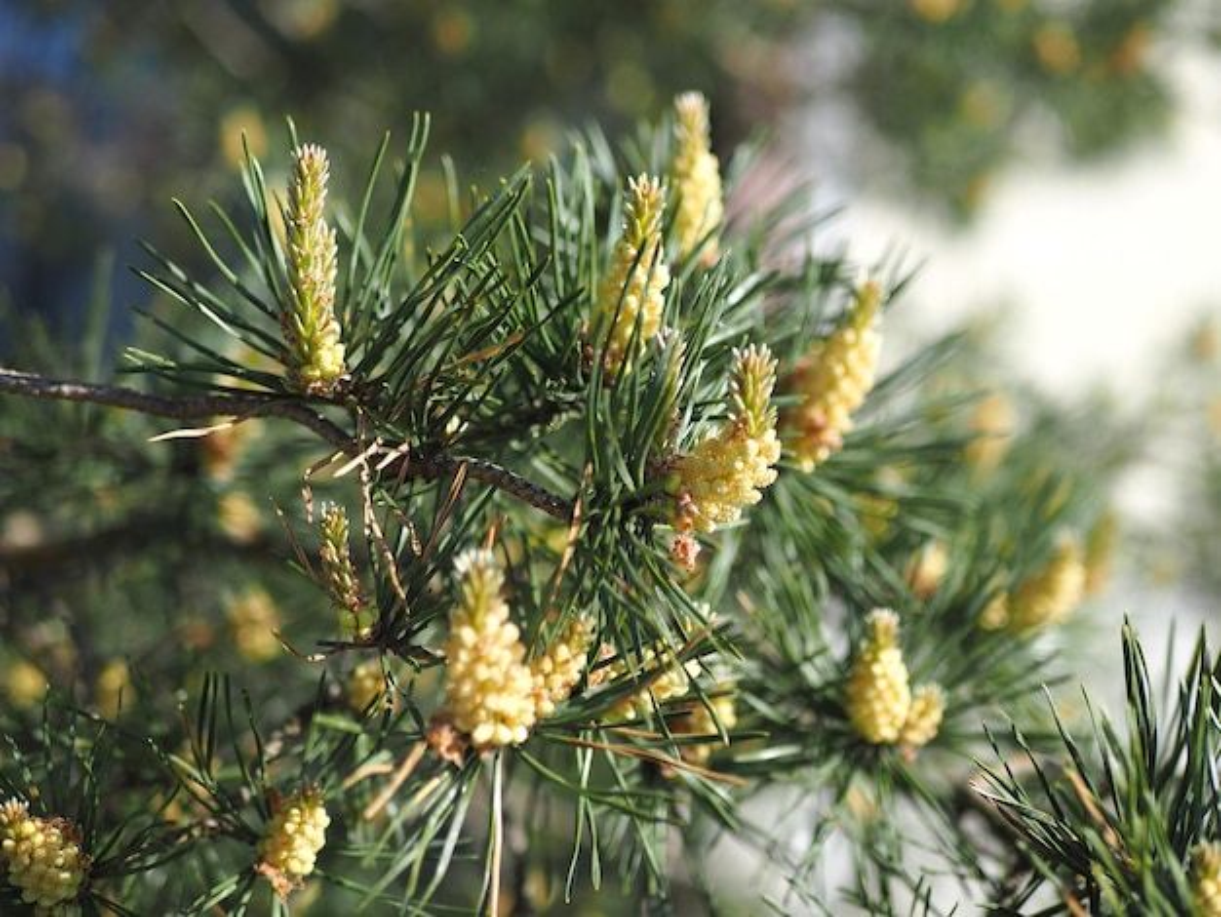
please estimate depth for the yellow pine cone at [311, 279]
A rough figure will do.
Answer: 0.35 m
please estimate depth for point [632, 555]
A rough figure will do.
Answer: 0.35 m
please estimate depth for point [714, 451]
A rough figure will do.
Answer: 0.33 m
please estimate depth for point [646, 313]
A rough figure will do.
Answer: 0.35 m
